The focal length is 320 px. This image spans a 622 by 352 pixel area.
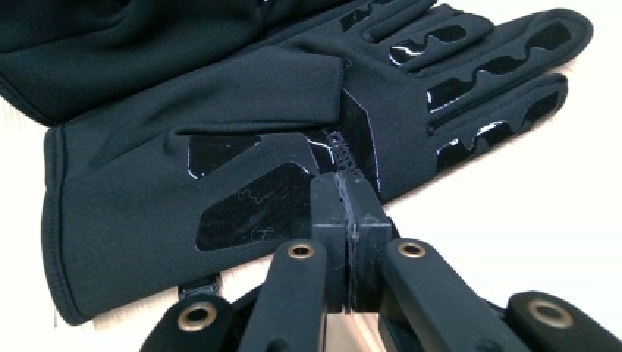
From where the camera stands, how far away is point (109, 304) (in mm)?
112
